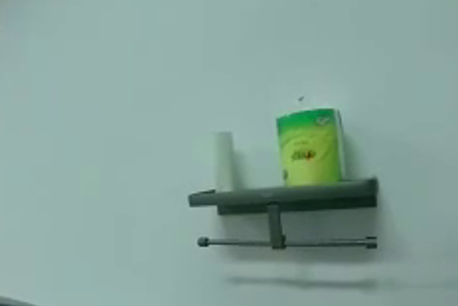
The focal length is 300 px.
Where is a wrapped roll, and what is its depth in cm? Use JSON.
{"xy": [308, 147], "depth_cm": 39.4}
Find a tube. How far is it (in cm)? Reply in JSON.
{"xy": [226, 158], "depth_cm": 49.8}
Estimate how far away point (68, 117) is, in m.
0.840
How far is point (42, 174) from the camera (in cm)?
92.6
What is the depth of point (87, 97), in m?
0.788
